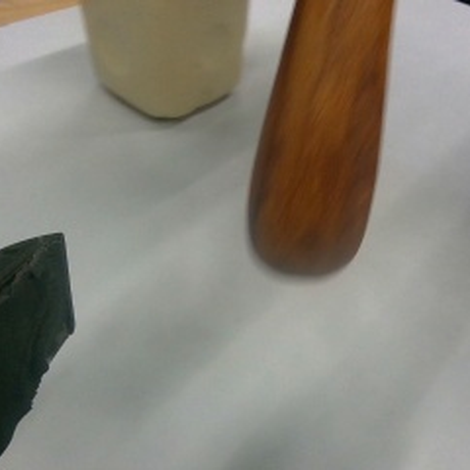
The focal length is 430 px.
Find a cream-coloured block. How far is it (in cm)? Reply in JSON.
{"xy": [165, 49], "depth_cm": 23.6}
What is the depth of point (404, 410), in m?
0.172
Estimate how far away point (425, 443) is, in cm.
16.5
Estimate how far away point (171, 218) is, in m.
0.228
